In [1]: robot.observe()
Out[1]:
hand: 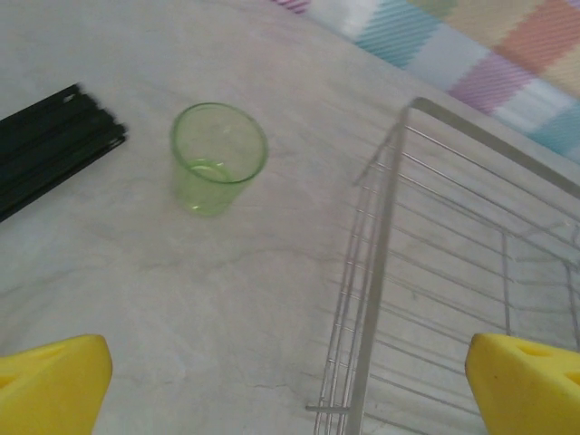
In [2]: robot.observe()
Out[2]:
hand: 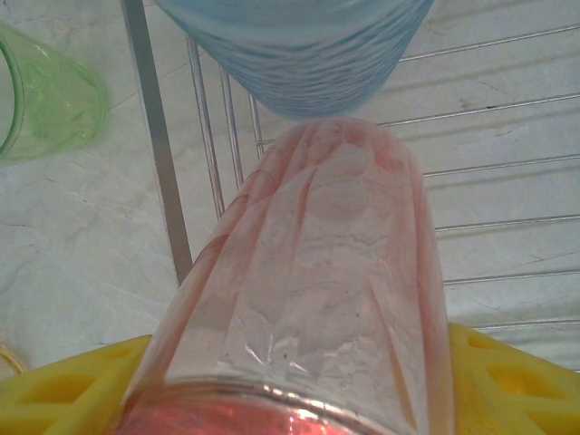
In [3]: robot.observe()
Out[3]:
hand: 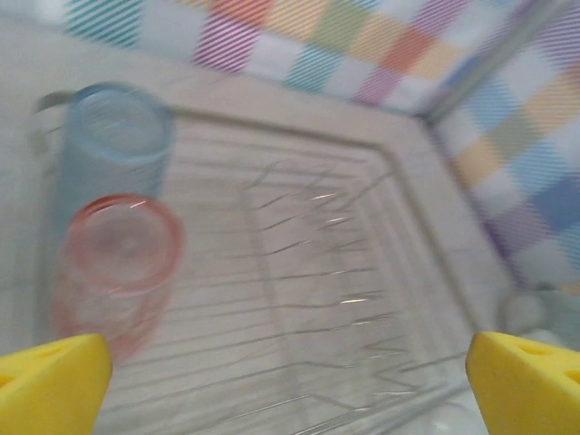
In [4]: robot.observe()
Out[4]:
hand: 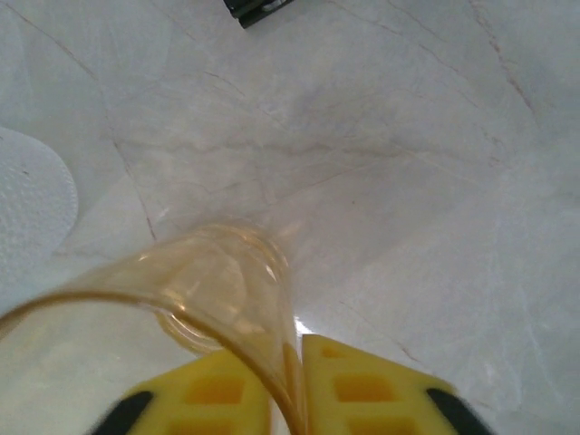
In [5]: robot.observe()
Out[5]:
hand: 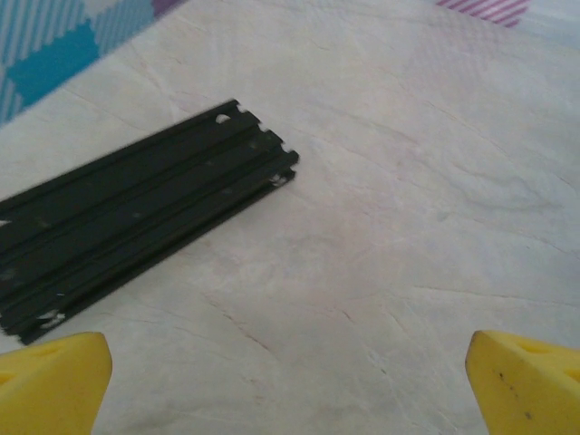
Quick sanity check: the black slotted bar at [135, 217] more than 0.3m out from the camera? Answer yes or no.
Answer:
No.
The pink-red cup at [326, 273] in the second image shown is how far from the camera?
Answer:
0.07m.
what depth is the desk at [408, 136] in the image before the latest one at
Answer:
0.12m.
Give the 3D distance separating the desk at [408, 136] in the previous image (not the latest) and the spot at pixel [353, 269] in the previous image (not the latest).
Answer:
0.05m.
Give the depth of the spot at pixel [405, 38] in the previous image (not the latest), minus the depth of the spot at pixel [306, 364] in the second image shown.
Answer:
0.06m.
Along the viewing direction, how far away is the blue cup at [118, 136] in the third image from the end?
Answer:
0.23m.
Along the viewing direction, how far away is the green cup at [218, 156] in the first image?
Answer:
0.35m.
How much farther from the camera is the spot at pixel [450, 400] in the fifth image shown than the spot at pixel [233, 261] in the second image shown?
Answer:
0.08m.
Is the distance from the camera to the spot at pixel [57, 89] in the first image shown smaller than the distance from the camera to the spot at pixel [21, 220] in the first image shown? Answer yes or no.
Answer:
No.
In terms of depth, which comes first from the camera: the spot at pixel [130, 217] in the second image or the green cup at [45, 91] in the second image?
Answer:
The green cup at [45, 91] in the second image.
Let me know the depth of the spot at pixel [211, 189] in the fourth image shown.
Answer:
0.14m.
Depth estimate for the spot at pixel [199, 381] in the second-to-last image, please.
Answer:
0.07m.
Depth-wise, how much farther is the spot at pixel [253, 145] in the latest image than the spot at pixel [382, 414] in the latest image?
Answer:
0.05m.
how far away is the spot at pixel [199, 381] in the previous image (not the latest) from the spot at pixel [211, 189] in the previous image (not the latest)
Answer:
0.08m.
